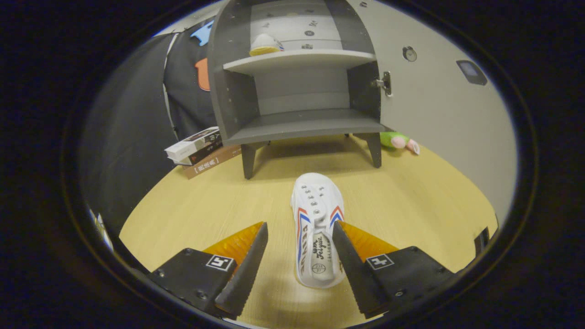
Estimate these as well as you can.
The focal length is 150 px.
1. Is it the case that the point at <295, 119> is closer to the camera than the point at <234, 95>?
No
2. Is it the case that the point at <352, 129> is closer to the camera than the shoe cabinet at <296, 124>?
Yes
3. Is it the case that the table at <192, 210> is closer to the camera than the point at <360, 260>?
No
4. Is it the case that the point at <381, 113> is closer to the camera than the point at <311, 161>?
Yes
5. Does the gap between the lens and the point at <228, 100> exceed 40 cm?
No
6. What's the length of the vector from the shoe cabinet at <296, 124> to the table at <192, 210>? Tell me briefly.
The distance is about 36.5 cm.
